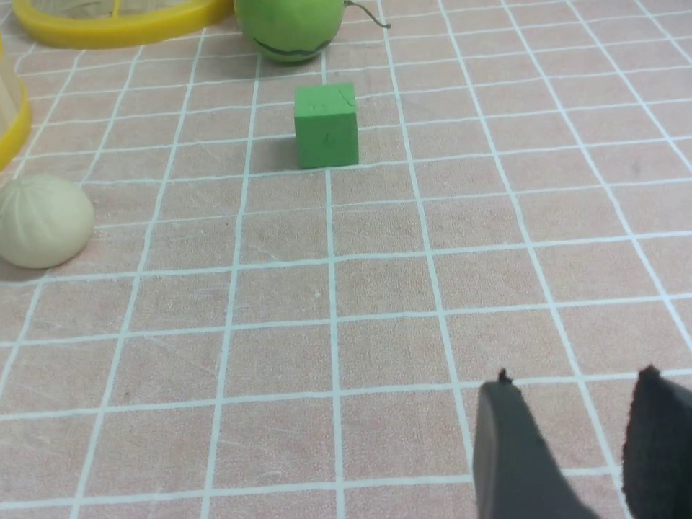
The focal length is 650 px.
Compute the depth of the spot at pixel (75, 425) in camera coordinates. -> The depth is 10.3 in.
Of the two, the spot at pixel (219, 259) and the spot at pixel (679, 135), which one is farther back? -> That would be the spot at pixel (679, 135).
Looking at this photo, is the spot at pixel (678, 429) farther from the camera than the spot at pixel (452, 202)? Write 1 for yes and 0 for no. -> 0
Tell me the distance from the viewpoint to the spot at pixel (164, 341). -> The depth is 11.5 in.
Range to the spot at pixel (486, 200)? -> 13.7 in.
Give me the direct distance from the spot at pixel (75, 425) to the spot at pixel (679, 135). -> Straight line: 13.7 in.
dist the spot at pixel (219, 259) to the spot at pixel (678, 429)? -> Somewhere around 10.2 in.
